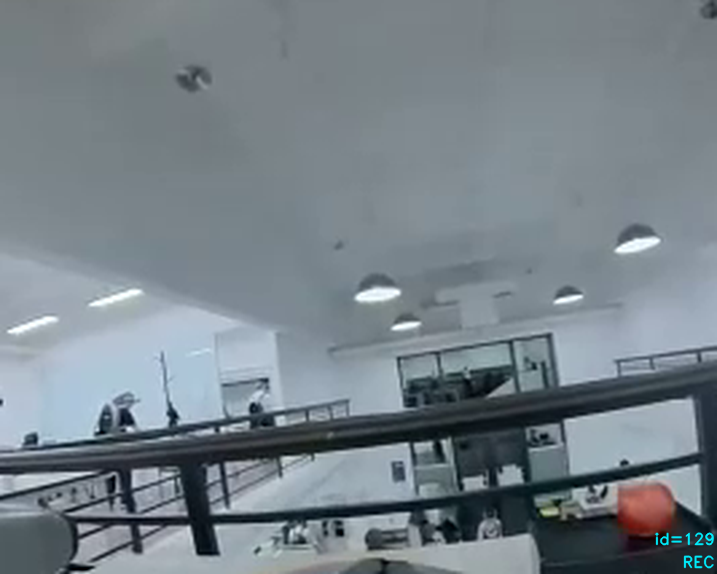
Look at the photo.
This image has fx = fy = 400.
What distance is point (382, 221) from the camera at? 506cm.
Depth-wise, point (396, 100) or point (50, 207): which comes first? Point (50, 207).
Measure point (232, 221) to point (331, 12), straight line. 225cm.
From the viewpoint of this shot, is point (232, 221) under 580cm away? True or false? True.
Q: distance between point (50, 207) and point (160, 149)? 103cm.
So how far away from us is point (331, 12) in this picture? 269cm.
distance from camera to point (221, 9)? 251cm.
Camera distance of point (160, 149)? 324cm.
